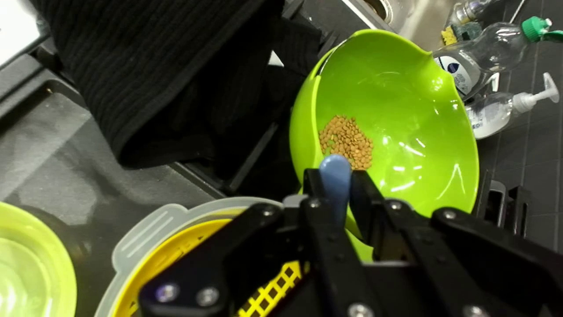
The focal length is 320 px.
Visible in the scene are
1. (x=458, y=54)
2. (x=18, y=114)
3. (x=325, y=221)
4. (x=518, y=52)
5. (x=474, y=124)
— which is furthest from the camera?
(x=474, y=124)

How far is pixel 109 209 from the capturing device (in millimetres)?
246

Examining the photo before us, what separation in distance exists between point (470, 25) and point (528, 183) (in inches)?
15.44

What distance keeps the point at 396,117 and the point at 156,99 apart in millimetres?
248

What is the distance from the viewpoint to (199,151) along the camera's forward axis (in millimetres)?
269

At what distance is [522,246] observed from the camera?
10.2 cm

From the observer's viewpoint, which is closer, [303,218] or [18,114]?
[303,218]

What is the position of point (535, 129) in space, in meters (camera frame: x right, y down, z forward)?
(0.420, -0.047, 0.535)

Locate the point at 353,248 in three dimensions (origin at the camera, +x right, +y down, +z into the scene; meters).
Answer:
(0.021, 0.026, 0.093)

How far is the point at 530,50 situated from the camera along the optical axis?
26.52 inches

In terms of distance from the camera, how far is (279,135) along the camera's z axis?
316 millimetres

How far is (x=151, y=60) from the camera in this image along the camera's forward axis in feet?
0.683

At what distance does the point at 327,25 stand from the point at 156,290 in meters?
0.536

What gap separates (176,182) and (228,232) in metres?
0.178

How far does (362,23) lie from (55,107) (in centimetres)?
50.5

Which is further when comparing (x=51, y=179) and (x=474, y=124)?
(x=474, y=124)

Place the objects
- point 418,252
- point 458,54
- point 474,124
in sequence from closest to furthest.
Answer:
point 418,252 → point 458,54 → point 474,124

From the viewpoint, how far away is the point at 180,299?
79 millimetres

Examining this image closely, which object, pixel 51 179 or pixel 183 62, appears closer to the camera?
pixel 183 62

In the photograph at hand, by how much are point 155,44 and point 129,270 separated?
139 mm

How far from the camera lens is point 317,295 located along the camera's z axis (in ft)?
0.272

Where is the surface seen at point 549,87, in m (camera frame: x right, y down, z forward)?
(0.404, -0.106, 0.488)

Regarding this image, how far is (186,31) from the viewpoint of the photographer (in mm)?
203
